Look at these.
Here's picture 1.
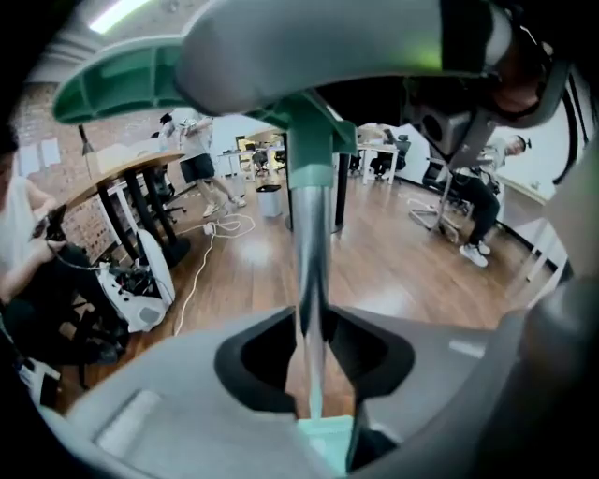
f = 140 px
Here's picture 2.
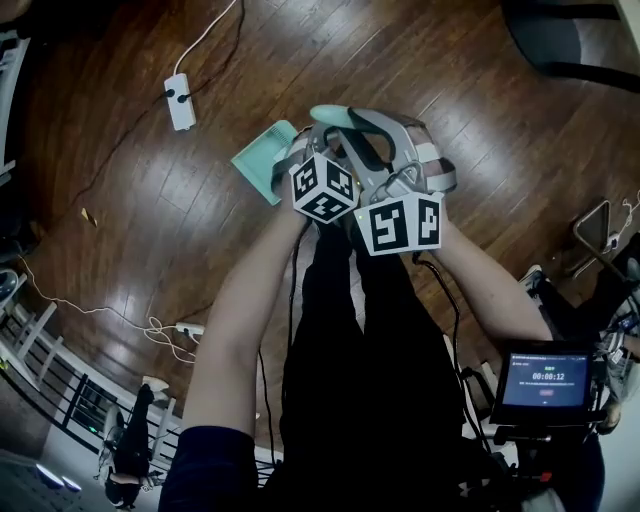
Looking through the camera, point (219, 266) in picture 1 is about 31.9 inches away.
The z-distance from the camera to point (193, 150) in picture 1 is 45.1 inches.
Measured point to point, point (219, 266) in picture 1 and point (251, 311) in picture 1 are 16.0 inches apart.
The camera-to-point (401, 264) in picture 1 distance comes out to 30.1 inches.
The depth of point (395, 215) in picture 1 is 52.6 inches.
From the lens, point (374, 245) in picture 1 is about 36.9 inches away.
